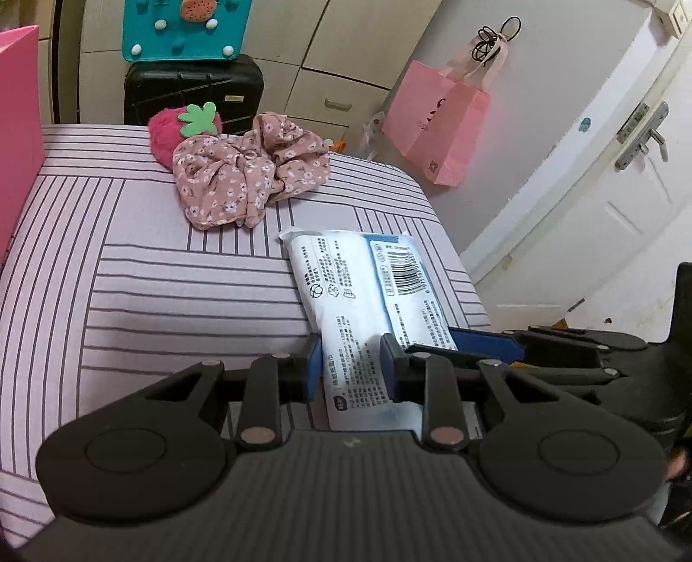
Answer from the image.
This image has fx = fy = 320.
1. how much further back is the door located at (606, 195) compared to the striped bed located at (152, 281)
1) 119 mm
2) 465 mm
3) 235 mm
2
2. Which is further into the scene, the pink floral cloth located at (251, 169) or the spot at pixel (527, 189)?
1) the pink floral cloth located at (251, 169)
2) the spot at pixel (527, 189)
2
3. From the camera, how far is the strawberry plush located at (186, 131)?
1) 99 mm
2) 183 mm
2
